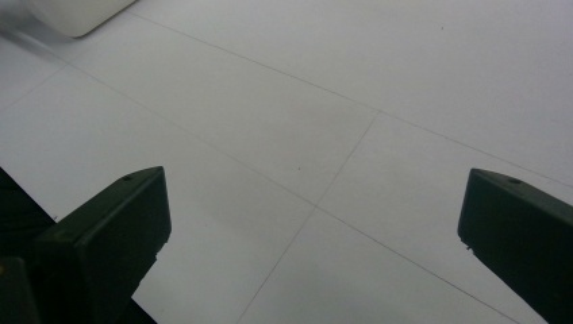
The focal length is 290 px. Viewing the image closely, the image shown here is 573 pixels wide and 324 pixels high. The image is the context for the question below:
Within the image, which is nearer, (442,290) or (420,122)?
(442,290)

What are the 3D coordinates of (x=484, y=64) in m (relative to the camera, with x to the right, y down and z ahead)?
(0.161, -0.079, 0.237)

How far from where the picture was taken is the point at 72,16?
30.7 centimetres

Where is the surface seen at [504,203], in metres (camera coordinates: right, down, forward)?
(0.055, 0.010, 0.073)

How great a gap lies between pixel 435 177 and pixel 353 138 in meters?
0.061

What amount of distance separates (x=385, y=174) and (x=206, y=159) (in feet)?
0.428

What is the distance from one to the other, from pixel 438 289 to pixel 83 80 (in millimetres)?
348

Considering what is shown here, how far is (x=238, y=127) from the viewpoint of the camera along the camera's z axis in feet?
0.773

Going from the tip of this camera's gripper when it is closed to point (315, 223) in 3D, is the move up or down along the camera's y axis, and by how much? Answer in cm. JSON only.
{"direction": "down", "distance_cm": 3.3}

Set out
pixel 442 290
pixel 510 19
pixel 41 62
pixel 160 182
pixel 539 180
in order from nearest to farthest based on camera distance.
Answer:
pixel 160 182 → pixel 442 290 → pixel 539 180 → pixel 510 19 → pixel 41 62

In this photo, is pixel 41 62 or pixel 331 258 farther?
pixel 41 62

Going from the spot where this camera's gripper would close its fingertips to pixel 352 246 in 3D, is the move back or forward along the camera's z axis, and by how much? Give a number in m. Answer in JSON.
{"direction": "forward", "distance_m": 0.064}

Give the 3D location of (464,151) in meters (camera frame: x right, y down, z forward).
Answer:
(0.121, -0.007, 0.199)

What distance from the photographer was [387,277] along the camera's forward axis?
0.165 m

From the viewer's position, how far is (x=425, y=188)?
0.189m

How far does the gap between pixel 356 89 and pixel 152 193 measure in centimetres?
19.8

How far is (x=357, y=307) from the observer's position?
159mm

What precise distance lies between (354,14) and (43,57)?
336 millimetres

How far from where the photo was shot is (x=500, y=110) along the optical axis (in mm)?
212

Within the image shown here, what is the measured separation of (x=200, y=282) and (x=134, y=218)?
122mm

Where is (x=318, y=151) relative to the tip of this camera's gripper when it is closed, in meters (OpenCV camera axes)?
(0.015, -0.014, 0.102)

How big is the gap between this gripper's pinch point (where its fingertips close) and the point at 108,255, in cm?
7.0

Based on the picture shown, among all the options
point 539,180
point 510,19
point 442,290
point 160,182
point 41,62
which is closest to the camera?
point 160,182

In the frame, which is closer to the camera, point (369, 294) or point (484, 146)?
point (369, 294)

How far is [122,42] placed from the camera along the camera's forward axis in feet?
1.034

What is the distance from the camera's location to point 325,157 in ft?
0.693

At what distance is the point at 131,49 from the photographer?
307 millimetres
